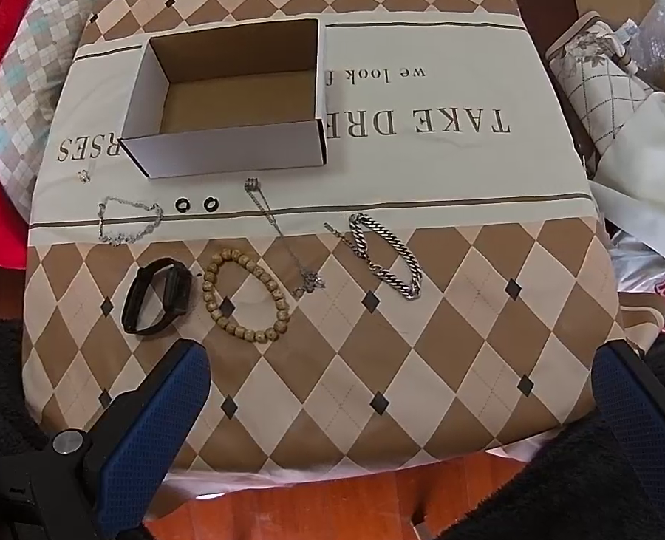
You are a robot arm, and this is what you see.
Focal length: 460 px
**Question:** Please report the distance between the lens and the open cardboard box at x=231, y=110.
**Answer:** That's 43.6 centimetres.

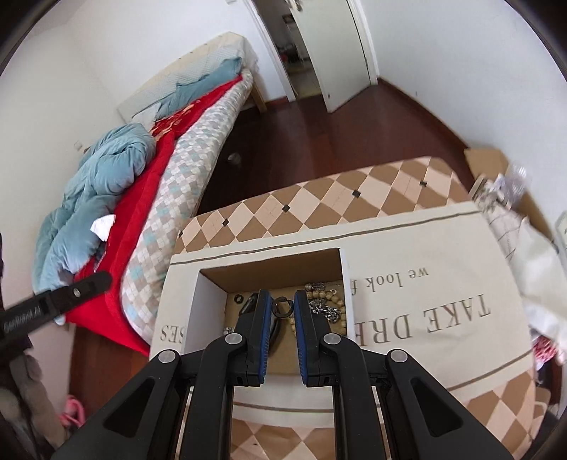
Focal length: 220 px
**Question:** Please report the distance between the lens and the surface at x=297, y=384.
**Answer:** That's 21.1 centimetres.

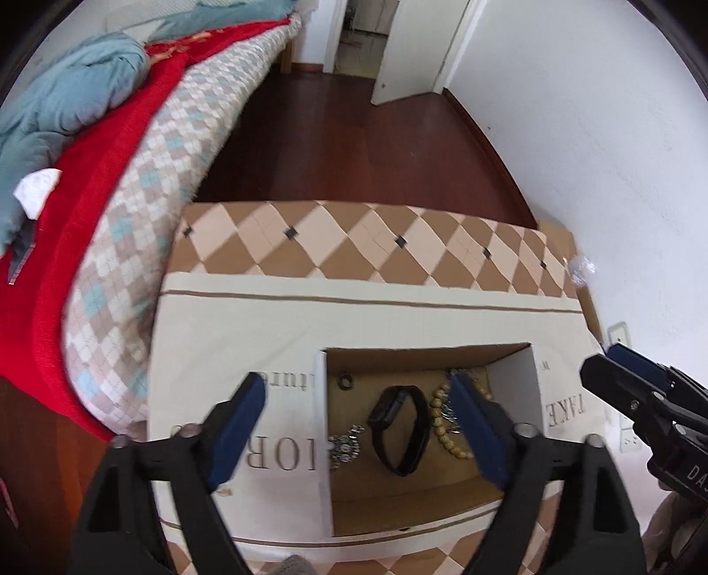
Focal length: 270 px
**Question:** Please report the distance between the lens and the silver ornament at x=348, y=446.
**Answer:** That's 20.2 centimetres.

